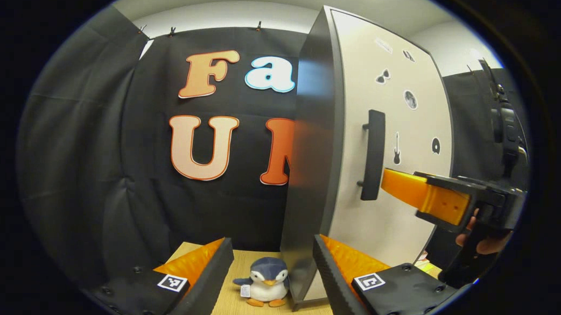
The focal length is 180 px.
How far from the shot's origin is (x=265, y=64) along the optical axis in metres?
0.748

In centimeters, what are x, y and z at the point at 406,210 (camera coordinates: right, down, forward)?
(25.6, 11.9, 26.3)

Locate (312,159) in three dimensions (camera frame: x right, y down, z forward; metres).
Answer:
(0.067, 0.006, 0.353)

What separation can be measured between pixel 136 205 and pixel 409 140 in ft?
3.409

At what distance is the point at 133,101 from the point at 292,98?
31.77 inches

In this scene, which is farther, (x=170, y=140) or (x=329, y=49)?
(x=170, y=140)

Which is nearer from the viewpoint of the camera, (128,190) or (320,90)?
(320,90)

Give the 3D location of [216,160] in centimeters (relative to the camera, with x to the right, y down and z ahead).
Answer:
(-26.3, 1.3, 67.8)

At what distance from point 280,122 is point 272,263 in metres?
0.571

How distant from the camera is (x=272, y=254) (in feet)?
2.239

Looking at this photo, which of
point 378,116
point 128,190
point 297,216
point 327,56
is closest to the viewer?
point 378,116

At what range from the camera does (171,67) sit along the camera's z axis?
660 mm

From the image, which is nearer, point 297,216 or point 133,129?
point 297,216

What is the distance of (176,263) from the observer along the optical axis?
0.081 meters

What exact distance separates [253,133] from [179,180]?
1.340 feet

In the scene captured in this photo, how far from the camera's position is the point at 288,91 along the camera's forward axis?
0.749 m

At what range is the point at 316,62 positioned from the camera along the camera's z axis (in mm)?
351

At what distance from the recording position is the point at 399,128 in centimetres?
25.2

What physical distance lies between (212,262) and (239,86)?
2.570ft

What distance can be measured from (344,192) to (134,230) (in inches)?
36.88

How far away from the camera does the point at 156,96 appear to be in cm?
64.7

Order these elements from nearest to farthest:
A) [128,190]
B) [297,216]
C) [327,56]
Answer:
[327,56], [297,216], [128,190]

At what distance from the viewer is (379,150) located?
22.1 cm
